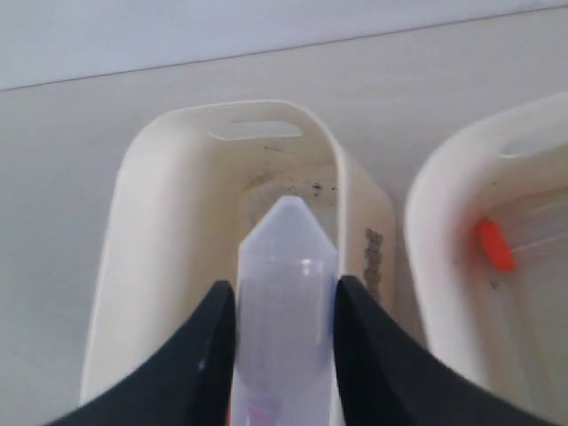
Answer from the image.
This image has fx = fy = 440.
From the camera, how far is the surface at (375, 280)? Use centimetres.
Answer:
Roughly 28.7cm.
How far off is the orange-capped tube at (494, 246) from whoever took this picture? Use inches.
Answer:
Roughly 11.3in.
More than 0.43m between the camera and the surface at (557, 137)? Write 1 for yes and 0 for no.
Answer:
0
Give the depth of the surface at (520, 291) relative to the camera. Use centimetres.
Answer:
Roughly 29.9cm.
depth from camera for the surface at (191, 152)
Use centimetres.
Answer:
Roughly 34.6cm.
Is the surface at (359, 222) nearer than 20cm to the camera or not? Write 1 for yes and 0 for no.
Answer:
0
